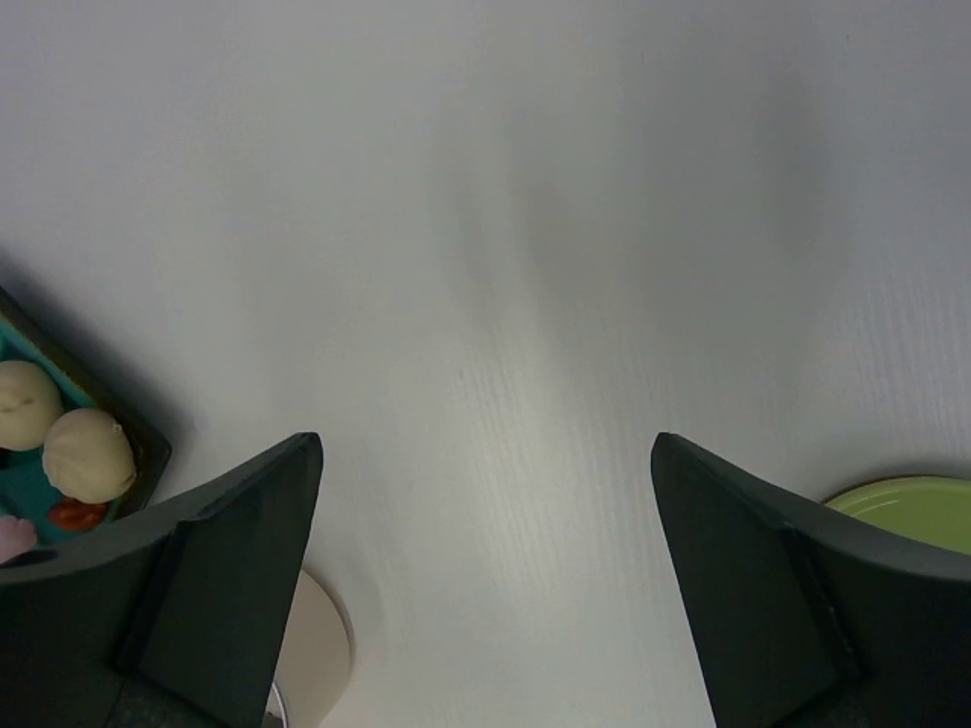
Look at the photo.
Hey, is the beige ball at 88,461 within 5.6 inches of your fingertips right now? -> no
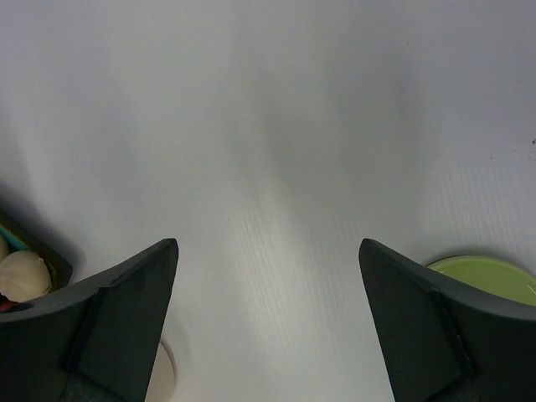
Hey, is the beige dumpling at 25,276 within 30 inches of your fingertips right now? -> yes
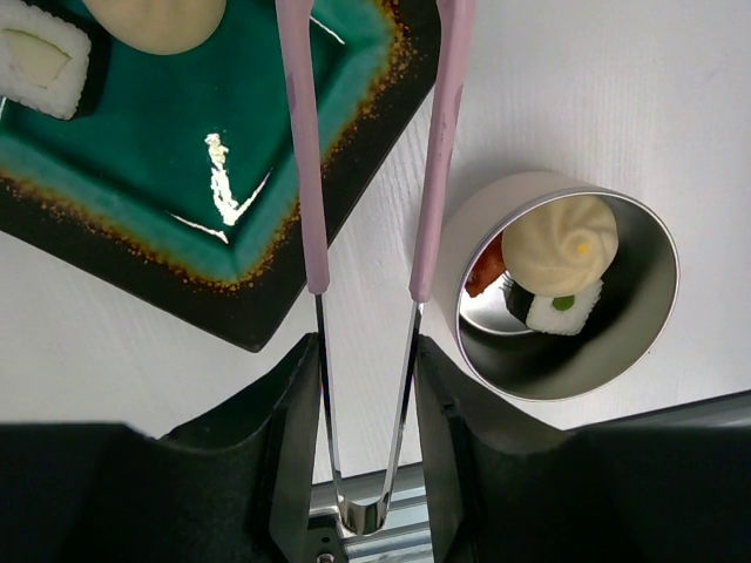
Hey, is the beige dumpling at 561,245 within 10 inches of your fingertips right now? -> yes
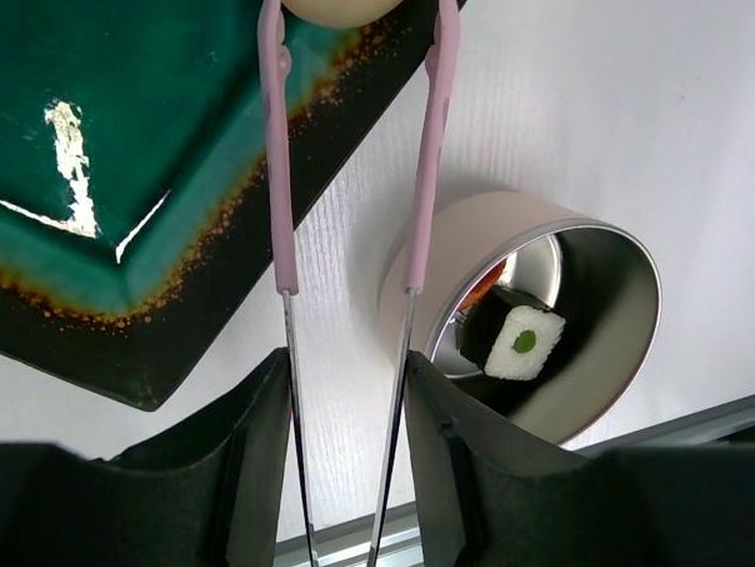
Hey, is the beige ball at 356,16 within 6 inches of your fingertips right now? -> yes
